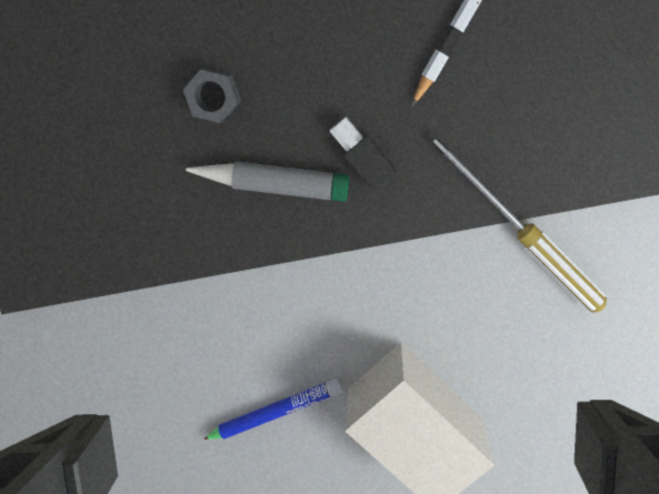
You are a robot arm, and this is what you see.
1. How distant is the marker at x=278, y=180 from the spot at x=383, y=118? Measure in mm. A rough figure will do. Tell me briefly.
Roughly 69 millimetres.
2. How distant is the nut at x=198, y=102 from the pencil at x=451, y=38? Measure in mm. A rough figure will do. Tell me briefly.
Roughly 142 millimetres.
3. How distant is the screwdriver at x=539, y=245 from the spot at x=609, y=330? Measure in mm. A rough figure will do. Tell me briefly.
Roughly 80 millimetres.
